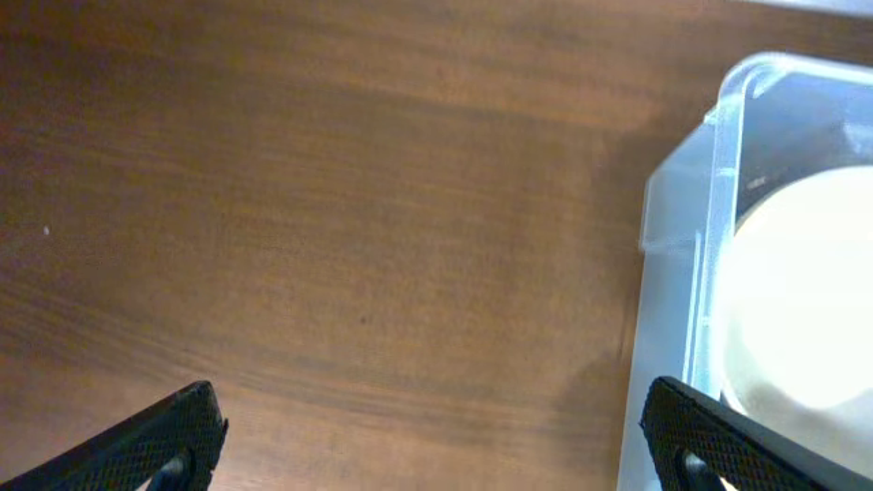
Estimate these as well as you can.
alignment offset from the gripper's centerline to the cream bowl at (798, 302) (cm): 27 right / 11 down
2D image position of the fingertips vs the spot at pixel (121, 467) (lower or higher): higher
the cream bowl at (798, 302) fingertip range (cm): 36
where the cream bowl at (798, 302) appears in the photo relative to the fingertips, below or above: above
